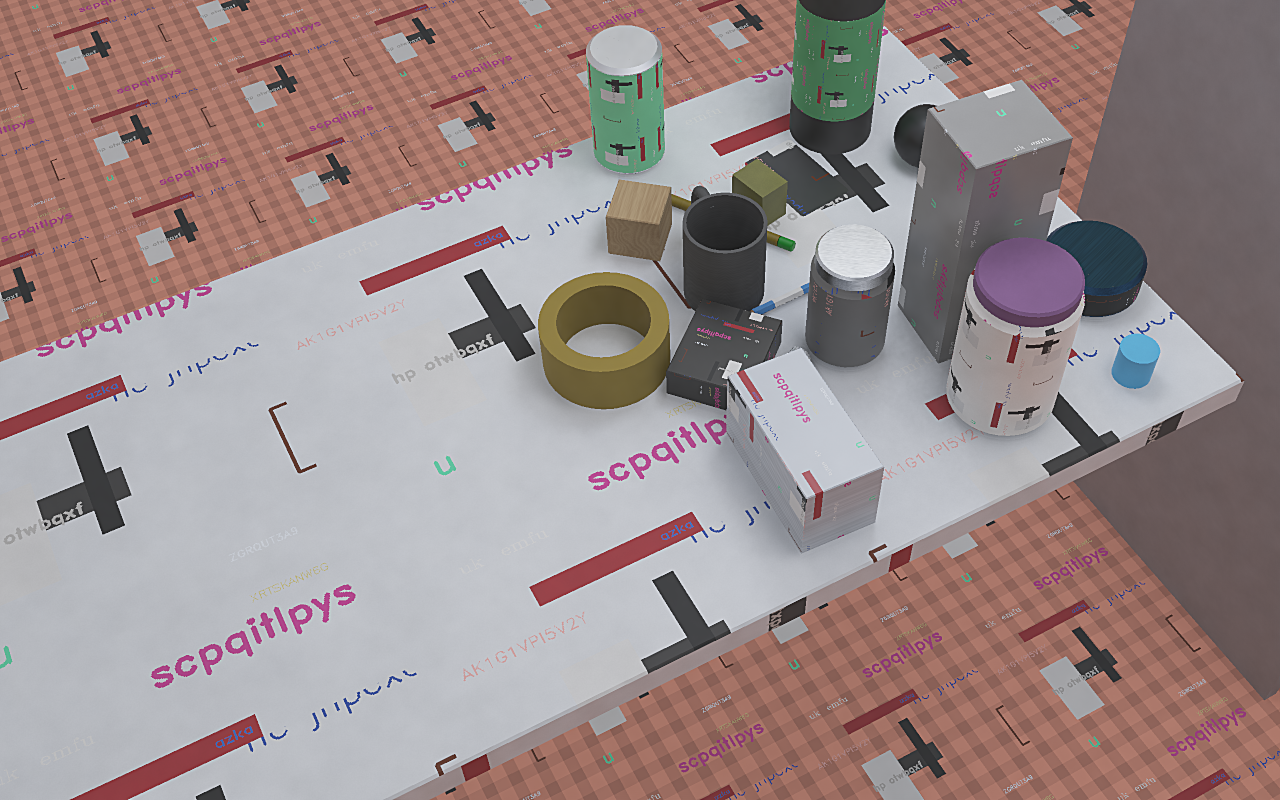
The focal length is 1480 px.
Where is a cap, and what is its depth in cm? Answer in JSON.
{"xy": [1135, 361], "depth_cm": 115.7}
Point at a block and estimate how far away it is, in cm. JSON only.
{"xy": [762, 188], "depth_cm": 127.8}
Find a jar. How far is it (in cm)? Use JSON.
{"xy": [1015, 335], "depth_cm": 105.8}
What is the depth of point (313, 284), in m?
1.282
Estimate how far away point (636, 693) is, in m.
1.057
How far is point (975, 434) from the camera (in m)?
1.159
